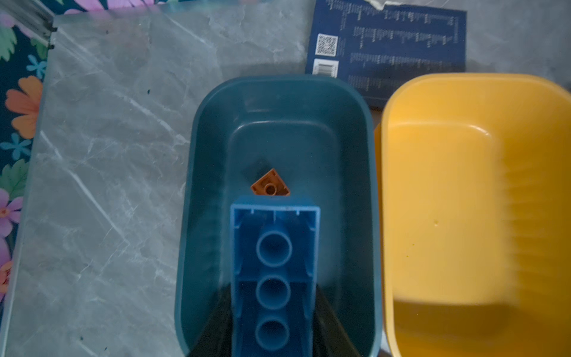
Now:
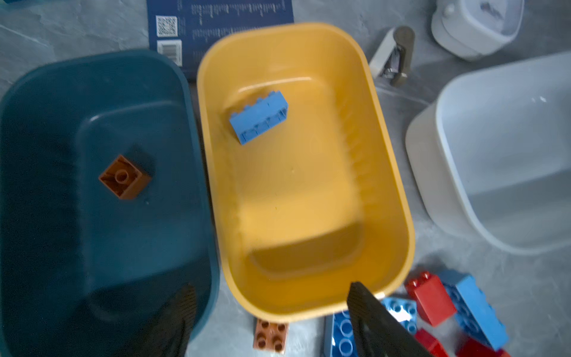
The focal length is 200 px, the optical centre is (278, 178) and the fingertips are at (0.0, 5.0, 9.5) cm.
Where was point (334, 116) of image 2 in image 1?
[497, 176]
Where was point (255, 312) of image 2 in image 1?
out of view
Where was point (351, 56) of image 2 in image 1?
[564, 121]
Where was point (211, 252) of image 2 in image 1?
[377, 291]
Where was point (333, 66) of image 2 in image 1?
[525, 124]
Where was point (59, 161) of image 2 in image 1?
[217, 161]
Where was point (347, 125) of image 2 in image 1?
[519, 191]
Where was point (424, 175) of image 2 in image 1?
out of view
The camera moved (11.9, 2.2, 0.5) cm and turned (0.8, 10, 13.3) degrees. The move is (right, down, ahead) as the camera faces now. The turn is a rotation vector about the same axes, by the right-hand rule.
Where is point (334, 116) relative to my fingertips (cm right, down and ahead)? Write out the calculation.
Match in image 1: (497, 176)
Lens distortion: small
With the camera's turn undone = (497, 176) rotated by (-0.8, -10, -13.3) degrees = (427, 140)
Disparity in x = 427 − 334 = 93 px
Pixels from centre = 427 − 278 = 149 px
Depth = (focal length × move right − pixels from centre × move ahead) ÷ disparity = (200 × 11.9 − 149 × 0.5) ÷ 93 = (2380 − 74.5) ÷ 93 = 2305.5 ÷ 93 = 24.8 cm
Right of the camera ≈ 7.0 cm
Down from the camera ≈ -7.3 cm
From the fingertips = (right, down, depth) − fingertips = (7.0, -7.3, 24.8) − (0.0, 5.0, 9.5) = (7.0, -12.3, 15.3) cm
Between the fingers? no
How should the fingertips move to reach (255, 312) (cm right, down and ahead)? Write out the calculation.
Match in image 1: out of view, so can't triangulate
Depth by eye ≈ 15.7 cm
Right of the camera ≈ -1.7 cm
Down from the camera ≈ 9.9 cm
From the fingertips = (right, down, depth) − fingertips = (-1.7, 9.9, 15.7) − (0.0, 5.0, 9.5) = (-1.7, 4.9, 6.2) cm
Between the fingers? no
